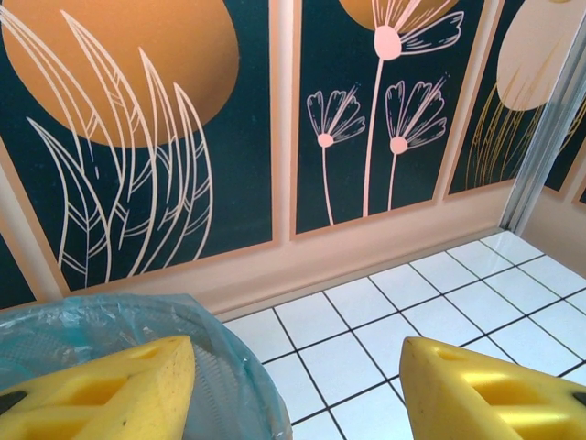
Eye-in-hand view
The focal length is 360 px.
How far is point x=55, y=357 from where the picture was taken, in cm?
27.3 centimetres

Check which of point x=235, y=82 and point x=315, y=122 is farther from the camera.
point x=315, y=122

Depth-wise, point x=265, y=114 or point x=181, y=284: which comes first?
point x=265, y=114

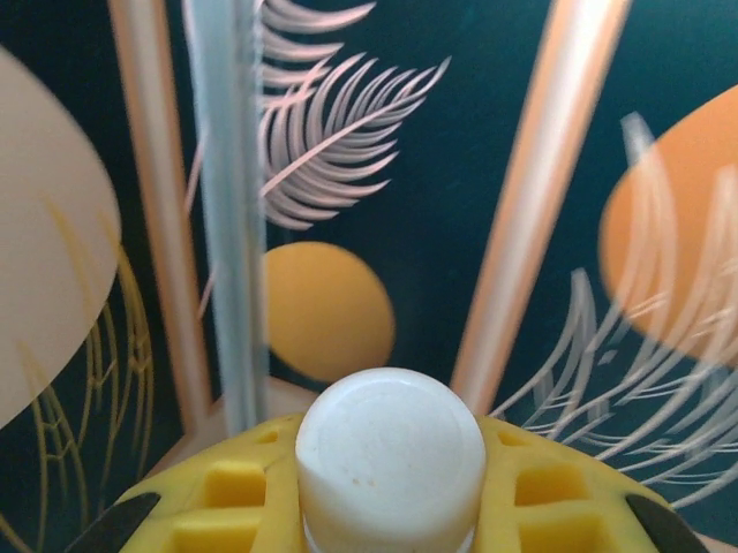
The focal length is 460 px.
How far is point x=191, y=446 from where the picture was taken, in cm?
51.0 centimetres

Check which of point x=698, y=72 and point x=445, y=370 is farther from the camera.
point x=445, y=370

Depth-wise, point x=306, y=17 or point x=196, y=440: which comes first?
point x=306, y=17

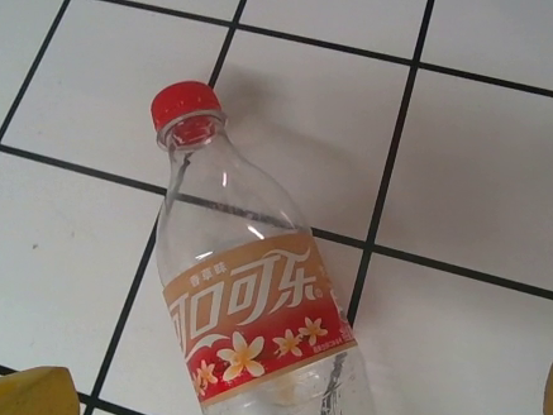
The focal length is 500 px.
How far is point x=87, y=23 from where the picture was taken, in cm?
28.3 centimetres

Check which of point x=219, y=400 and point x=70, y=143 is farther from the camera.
point x=70, y=143

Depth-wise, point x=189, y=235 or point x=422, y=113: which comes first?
point x=189, y=235

